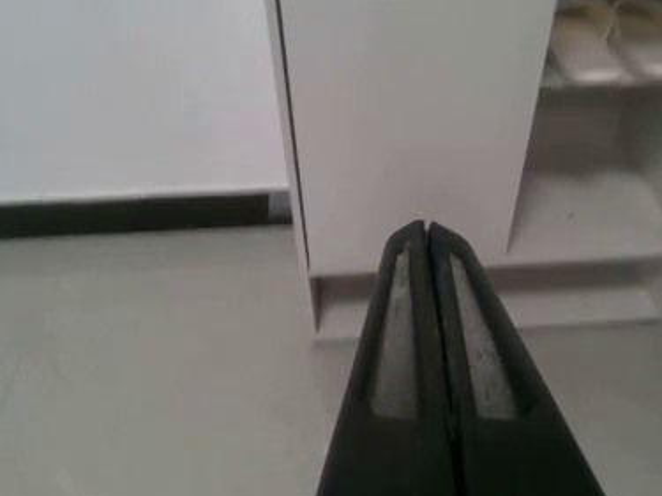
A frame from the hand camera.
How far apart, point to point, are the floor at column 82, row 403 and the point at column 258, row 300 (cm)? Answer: Somewhere around 25.9 cm.
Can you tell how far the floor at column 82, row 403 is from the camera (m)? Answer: Approximately 0.744 m.
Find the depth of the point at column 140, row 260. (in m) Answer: I'd estimate 0.918 m.
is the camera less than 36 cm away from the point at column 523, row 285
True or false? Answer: False
